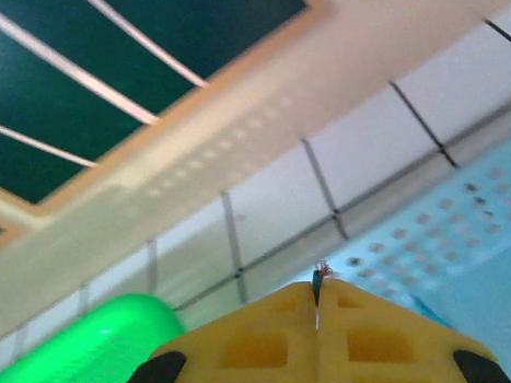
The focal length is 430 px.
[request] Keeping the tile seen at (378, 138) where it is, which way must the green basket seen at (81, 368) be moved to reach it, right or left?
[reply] right
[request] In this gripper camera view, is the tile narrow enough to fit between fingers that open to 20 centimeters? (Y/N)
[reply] Y
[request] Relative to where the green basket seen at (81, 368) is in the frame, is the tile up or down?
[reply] up
